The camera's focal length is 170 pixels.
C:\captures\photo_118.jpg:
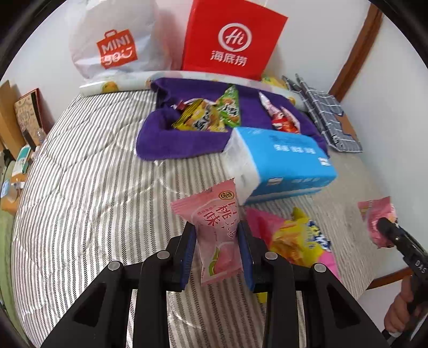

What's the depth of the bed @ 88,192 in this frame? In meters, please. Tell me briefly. Estimated at 0.159m.
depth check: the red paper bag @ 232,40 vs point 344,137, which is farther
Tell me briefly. point 344,137
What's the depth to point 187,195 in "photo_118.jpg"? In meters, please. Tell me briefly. Roughly 0.192m.
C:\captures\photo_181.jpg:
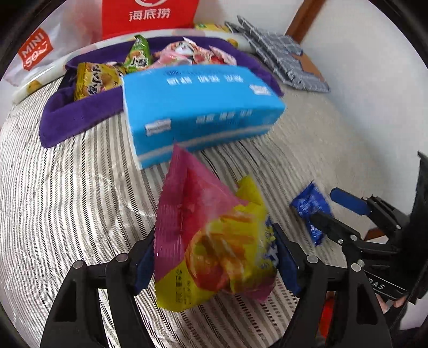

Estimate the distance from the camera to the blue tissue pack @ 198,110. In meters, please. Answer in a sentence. The depth is 0.114m.
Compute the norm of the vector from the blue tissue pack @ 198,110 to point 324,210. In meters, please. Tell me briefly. Roughly 0.166m.
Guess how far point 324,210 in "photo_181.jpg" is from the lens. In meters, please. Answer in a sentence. I'd say 0.157m.
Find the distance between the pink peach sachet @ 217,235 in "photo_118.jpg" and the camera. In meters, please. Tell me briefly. Somewhere near 0.115m.
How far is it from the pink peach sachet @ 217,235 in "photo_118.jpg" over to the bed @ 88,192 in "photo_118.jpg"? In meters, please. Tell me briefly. Around 0.168m, point to point.
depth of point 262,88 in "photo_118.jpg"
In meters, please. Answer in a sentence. The depth is 0.381m.
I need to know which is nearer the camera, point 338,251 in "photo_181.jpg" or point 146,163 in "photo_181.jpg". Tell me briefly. Point 146,163 in "photo_181.jpg", by the look of it.
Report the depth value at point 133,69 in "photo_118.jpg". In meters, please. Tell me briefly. Looks like 0.280m.
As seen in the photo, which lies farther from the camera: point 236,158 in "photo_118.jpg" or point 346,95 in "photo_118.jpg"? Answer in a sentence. Point 346,95 in "photo_118.jpg" is more distant.
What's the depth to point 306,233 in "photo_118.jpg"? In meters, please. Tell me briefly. About 0.124m.
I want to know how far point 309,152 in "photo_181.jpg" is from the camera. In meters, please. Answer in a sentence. Its depth is about 0.218m.
